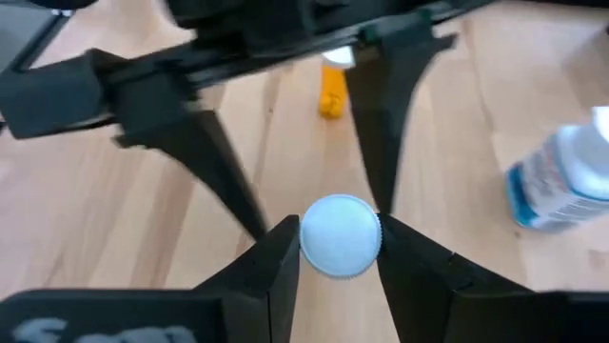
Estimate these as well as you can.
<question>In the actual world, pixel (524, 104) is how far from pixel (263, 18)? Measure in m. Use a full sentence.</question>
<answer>In the real scene, pixel (524, 104) and pixel (263, 18) are separated by 0.282 m, point to point.</answer>
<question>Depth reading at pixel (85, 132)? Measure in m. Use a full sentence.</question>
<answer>From the look of it, pixel (85, 132) is 0.247 m from the camera.</answer>
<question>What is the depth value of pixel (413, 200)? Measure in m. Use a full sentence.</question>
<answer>Pixel (413, 200) is at a depth of 0.228 m.</answer>
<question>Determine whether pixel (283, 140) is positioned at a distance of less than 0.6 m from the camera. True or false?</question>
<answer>True.</answer>
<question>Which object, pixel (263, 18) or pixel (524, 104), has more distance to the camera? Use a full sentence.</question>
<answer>Measured from the camera, the farther of pixel (263, 18) and pixel (524, 104) is pixel (524, 104).</answer>
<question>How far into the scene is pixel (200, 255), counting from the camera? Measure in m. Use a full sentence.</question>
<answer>The z-distance from the camera to pixel (200, 255) is 0.202 m.</answer>
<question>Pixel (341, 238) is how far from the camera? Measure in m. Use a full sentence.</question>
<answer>The scene depth at pixel (341, 238) is 0.097 m.</answer>
